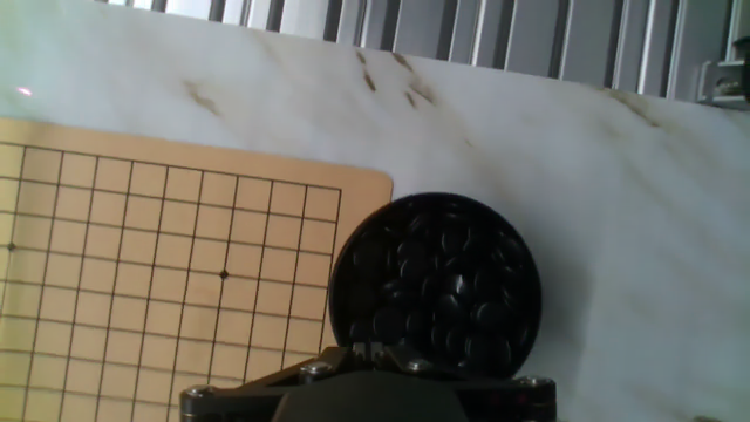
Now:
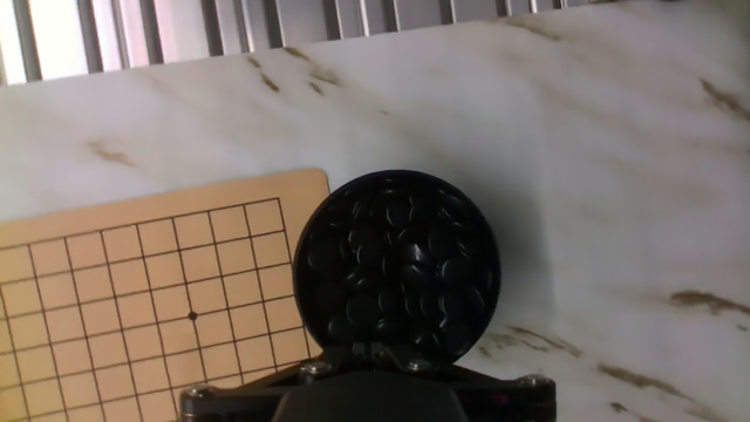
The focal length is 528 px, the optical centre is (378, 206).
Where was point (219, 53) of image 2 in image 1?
[332, 39]
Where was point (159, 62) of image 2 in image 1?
[275, 31]
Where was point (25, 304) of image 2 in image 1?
[73, 211]
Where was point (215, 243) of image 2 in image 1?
[268, 212]
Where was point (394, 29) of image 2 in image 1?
[500, 67]
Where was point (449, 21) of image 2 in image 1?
[555, 76]
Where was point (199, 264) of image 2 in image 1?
[247, 228]
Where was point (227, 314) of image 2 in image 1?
[256, 285]
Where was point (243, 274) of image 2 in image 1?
[283, 251]
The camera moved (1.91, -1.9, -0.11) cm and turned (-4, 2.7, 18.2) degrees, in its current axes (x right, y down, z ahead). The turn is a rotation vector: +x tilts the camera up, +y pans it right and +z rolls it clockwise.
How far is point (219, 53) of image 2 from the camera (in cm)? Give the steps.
In image 1: (332, 39)
Lens distortion: small
Without the rotation = (332, 39) rotated by (4, -2.7, -18.2) degrees = (248, 24)
Disparity in x = 248 − 219 = 29 px
Pixels from centre = 248 − 378 = -130 px
Depth = (focal length × move right − pixels from centre × move ahead) / disparity = (528 × 1.91 − (-130) × (-0.11)) / 29 = (1008.48 − 14.3) / 29 = 994.18 / 29 = 34.3 cm
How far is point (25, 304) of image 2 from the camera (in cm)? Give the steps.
In image 1: (73, 211)
Lens distortion: small
Without the rotation = (73, 211) rotated by (4, -2.7, -18.2) degrees = (52, 276)
Disparity in y = 276 − 304 = -28 px
Pixels from centre = 276 − 206 = 70 px
Depth = (focal length × move down − pixels from centre × move ahead) / disparity = (528 × (-1.9) − 70 × (-0.11)) / (-28) = (-1003.2 − (-7.7)) / (-28) = -995.5 / (-28) = 35.6 cm
